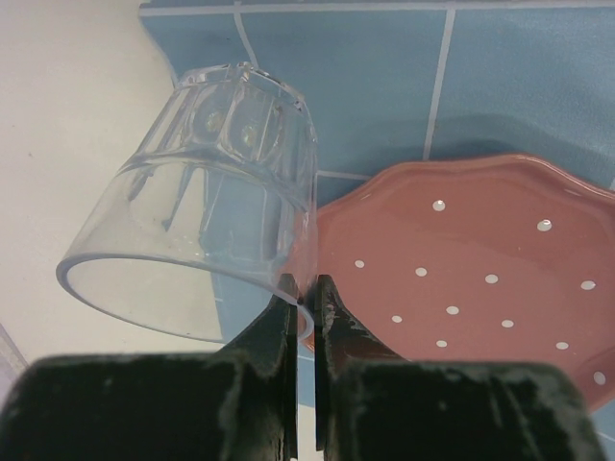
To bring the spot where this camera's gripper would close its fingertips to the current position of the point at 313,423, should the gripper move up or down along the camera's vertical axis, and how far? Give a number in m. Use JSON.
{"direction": "down", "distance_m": 0.166}

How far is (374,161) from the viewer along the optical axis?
0.619 ft

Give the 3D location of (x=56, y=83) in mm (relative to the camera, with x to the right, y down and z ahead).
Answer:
(-149, -85, 215)

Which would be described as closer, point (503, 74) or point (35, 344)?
point (503, 74)

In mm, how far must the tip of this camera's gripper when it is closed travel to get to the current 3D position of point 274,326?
59

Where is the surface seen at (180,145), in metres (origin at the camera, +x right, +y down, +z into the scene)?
(-0.044, -0.028, 0.123)

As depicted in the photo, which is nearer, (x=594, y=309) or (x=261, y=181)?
(x=261, y=181)

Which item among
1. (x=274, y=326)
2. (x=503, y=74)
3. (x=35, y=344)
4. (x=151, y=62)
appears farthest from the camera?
(x=35, y=344)

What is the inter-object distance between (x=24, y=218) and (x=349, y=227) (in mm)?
269

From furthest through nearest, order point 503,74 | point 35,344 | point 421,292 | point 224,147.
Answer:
point 35,344 > point 421,292 > point 503,74 > point 224,147

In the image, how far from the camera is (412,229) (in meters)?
0.193

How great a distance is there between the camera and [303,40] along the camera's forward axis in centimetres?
16.0

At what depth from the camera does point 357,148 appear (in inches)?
7.34

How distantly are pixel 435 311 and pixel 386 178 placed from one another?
0.097 metres

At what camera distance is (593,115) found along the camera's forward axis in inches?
5.83

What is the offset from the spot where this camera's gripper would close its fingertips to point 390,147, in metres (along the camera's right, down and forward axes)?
(0.040, -0.059, 0.033)

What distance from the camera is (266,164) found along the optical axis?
0.132 metres

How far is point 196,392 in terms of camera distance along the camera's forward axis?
0.032 metres

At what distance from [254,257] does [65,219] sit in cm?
24.2

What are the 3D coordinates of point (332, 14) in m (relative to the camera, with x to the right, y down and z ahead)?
(0.008, -0.087, 0.151)

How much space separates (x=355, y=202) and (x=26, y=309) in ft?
1.280

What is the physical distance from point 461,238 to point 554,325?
77mm

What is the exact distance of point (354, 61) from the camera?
16.0cm

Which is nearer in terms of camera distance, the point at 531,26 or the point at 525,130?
the point at 531,26

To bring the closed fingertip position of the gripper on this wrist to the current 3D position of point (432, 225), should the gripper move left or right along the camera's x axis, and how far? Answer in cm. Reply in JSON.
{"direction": "right", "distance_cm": 6.3}

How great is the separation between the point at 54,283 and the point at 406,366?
1.305 feet

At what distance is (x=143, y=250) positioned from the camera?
0.336 ft
